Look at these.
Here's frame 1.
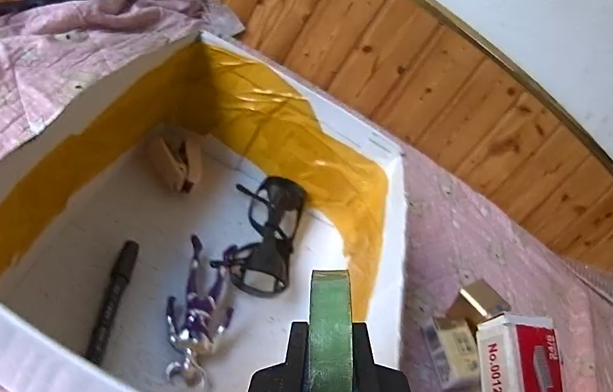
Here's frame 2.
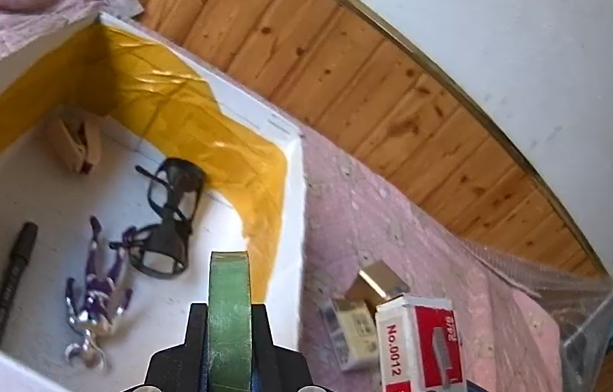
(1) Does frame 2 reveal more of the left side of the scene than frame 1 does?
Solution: no
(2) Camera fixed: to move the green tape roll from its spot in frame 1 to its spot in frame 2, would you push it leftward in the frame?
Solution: yes
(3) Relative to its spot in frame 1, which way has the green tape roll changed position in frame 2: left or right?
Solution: left
